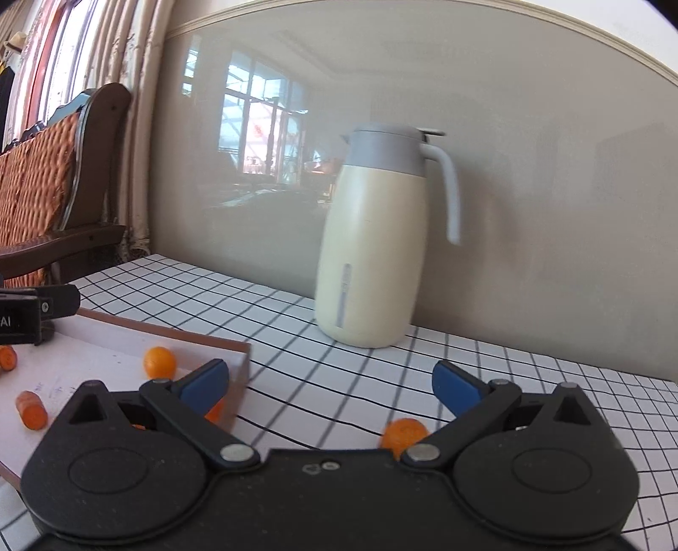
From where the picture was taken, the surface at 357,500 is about 0.045 metres away.
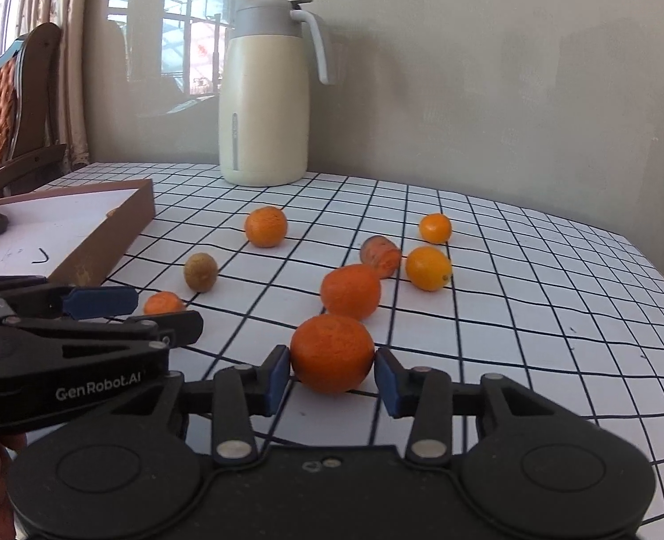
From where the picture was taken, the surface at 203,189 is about 0.435 metres away.
